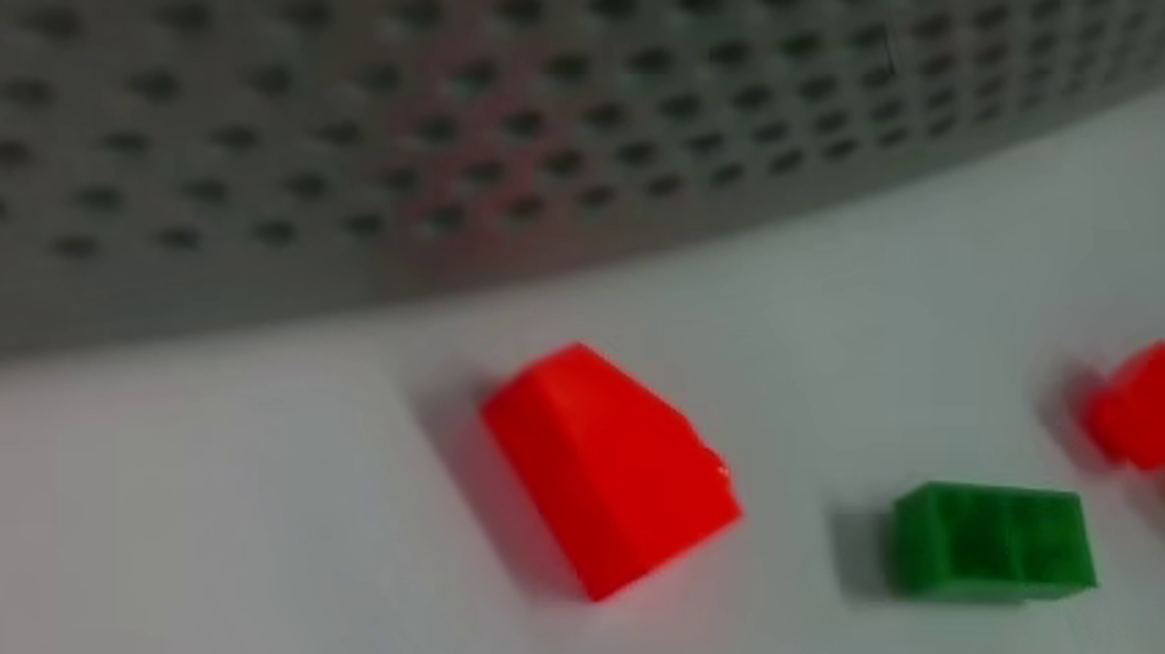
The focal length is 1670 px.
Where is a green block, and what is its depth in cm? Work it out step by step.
Position in the image: (968, 542)
Edge pixels: (994, 487), (994, 600)
Size in pixels = 600 - 487 = 113 px
Real size ≈ 1.8 cm
Depth = focal length · real size / size in pixels = 1670 · 1.8 / 113 = 26.6 cm
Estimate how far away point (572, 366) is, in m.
0.222
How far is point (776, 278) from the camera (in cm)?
26.6
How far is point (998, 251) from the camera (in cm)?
29.5
